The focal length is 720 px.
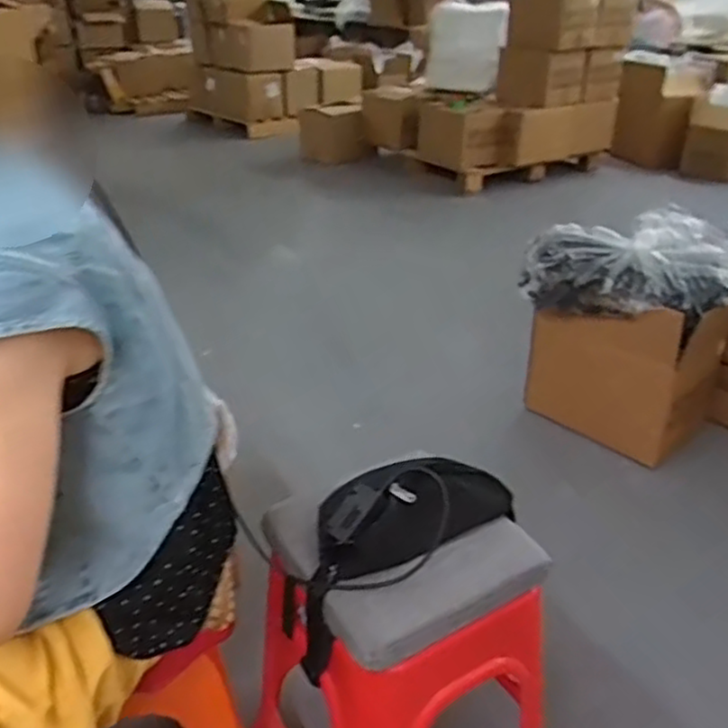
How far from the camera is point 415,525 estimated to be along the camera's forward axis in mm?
898

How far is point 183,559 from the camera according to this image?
733mm

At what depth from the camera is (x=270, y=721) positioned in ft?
3.606

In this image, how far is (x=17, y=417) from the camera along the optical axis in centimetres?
56.8

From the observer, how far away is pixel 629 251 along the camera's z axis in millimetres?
1891

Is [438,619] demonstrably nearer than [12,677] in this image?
No

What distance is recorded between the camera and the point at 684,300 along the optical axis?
5.814 feet

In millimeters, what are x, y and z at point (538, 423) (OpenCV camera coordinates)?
(558, 192, 2311)

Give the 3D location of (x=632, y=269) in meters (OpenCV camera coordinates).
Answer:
(0.670, -0.235, 1.803)

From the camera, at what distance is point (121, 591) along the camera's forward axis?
0.714m

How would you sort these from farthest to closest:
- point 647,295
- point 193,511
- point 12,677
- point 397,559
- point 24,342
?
point 647,295
point 397,559
point 193,511
point 12,677
point 24,342

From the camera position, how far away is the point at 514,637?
98.6 cm

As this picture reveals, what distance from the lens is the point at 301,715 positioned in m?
1.233

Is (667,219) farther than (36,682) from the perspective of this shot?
Yes

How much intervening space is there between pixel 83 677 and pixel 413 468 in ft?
1.469

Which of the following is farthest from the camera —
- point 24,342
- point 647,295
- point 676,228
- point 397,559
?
point 676,228

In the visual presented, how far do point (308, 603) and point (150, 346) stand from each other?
41.3cm

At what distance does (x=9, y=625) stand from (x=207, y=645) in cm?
30.1

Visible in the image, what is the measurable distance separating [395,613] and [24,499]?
0.444m

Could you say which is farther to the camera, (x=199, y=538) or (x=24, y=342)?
(x=199, y=538)

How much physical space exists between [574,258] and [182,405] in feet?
4.816

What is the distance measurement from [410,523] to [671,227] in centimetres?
152.2

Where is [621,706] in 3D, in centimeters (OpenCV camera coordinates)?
(49.1, 65.5, 137.8)
